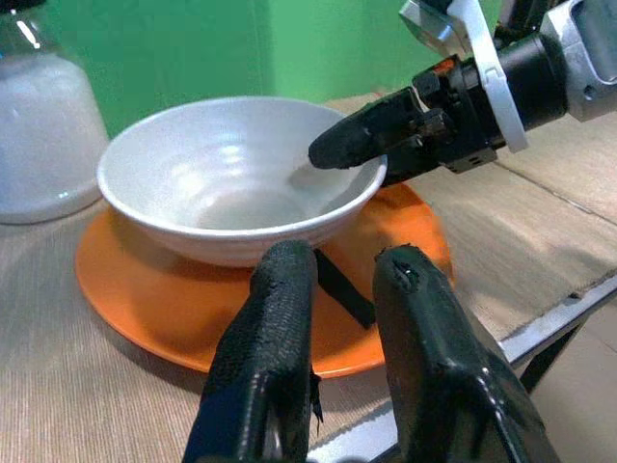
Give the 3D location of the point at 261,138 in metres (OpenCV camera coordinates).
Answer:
(-0.036, -0.066, 0.279)

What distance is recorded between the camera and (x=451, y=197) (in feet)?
1.009

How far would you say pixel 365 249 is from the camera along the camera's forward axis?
0.251 meters

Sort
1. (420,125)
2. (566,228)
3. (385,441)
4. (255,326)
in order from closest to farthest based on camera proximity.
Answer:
(255,326) < (385,441) < (420,125) < (566,228)

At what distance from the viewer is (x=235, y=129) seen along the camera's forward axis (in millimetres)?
277

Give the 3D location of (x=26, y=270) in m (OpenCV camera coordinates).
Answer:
(-0.177, 0.024, 0.241)

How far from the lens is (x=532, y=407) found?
0.061 meters

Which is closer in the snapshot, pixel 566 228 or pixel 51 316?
pixel 51 316

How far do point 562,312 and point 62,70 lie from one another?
345 millimetres

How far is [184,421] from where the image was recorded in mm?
170

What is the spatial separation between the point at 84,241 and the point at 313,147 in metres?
0.152

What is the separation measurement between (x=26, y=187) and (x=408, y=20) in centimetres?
26.6

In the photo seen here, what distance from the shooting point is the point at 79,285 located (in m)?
0.212

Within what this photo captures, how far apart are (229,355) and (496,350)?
44 millimetres

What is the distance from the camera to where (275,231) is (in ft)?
0.538

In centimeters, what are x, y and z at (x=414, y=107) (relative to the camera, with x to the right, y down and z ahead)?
(5.1, -6.3, 19.9)

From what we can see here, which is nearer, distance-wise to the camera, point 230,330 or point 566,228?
point 230,330

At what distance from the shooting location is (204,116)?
0.270 metres

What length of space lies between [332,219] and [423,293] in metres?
0.106

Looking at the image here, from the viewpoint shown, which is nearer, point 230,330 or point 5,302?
point 230,330

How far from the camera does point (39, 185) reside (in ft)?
0.868

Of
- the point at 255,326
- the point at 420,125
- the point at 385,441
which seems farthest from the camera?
the point at 420,125

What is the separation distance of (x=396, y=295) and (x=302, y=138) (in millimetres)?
208
